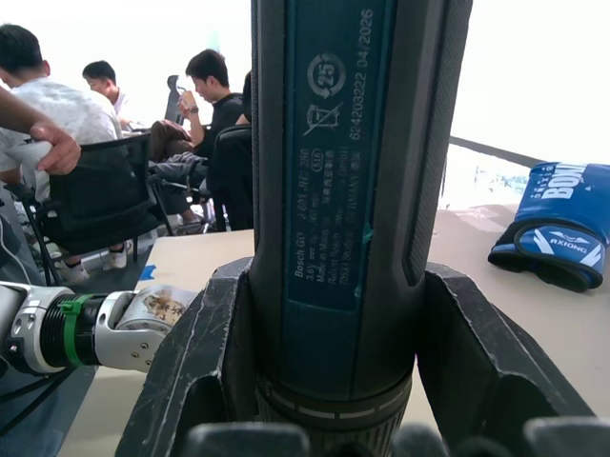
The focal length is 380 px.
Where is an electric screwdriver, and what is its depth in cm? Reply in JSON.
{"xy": [355, 85], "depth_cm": 5.7}
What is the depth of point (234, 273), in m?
0.078
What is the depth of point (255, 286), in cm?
7.4
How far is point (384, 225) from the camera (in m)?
0.063
